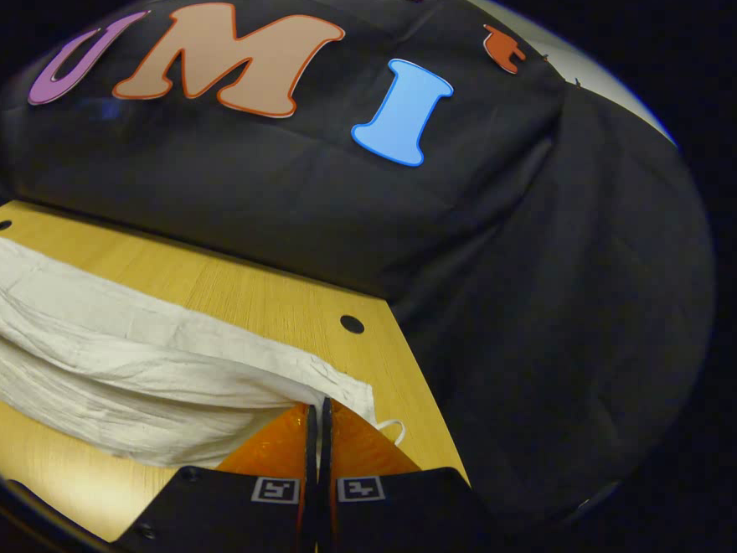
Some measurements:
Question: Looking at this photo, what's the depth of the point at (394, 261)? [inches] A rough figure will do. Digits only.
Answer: 24

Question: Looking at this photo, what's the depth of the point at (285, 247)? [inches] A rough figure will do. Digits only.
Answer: 20

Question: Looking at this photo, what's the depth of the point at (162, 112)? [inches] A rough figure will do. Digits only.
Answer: 10

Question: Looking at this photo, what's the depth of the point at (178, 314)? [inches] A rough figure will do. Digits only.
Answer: 11

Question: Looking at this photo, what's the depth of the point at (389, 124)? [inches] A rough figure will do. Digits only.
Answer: 16

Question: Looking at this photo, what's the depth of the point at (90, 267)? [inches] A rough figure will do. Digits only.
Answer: 9

